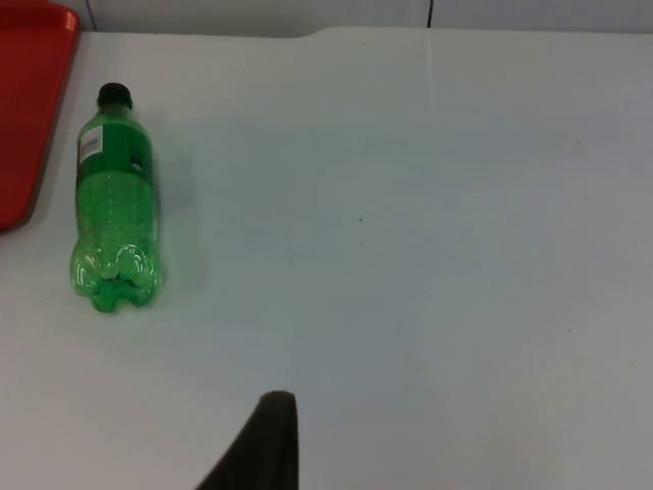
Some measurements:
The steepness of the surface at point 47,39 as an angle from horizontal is 2 deg.
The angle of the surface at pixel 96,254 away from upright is 66 deg.
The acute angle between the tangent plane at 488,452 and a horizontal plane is 0 deg.
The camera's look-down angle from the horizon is 49 deg.
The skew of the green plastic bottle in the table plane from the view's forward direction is 10 deg.
